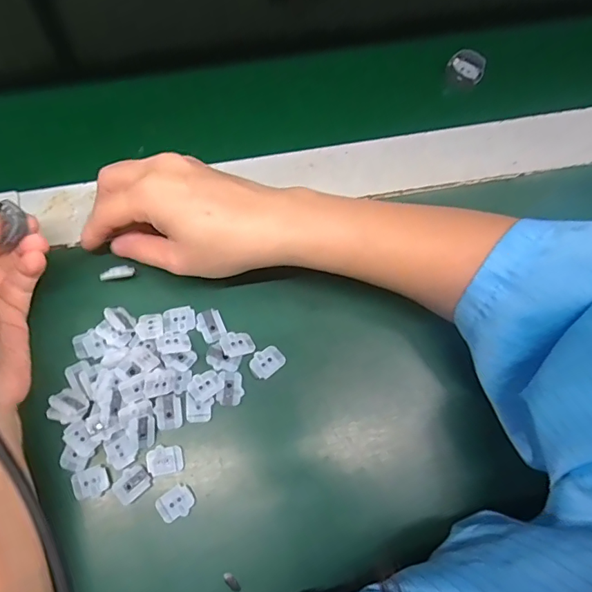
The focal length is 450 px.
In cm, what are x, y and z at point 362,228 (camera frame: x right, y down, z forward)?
(3.6, -3.7, 25.8)

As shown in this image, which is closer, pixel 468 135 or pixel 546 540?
pixel 546 540

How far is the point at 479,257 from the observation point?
257 millimetres

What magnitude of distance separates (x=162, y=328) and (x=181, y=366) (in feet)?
0.095

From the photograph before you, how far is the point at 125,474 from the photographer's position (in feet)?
0.841

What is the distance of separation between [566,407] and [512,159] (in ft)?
0.708

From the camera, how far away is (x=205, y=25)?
46.71 inches

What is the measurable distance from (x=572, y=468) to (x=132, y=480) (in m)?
0.233

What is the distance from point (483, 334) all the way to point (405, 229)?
0.075m

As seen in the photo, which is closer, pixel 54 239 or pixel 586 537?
pixel 586 537

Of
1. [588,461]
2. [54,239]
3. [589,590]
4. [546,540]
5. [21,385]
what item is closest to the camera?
[589,590]

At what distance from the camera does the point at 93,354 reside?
27.2 cm

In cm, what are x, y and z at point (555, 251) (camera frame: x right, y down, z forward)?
(13.5, -2.3, 24.9)

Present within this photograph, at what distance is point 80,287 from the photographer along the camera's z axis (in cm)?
30.3

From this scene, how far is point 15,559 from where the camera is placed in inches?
7.92

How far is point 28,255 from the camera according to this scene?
247 mm

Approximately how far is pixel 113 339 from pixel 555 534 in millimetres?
250

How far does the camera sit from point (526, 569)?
6.94 inches

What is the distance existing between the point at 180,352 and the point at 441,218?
0.579 ft

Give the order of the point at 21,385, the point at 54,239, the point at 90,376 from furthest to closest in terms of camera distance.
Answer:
the point at 54,239 > the point at 90,376 > the point at 21,385

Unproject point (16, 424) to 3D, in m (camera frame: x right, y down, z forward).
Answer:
(-0.154, 0.071, 0.231)

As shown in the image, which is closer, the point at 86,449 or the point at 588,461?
the point at 588,461

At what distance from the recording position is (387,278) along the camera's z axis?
269 mm
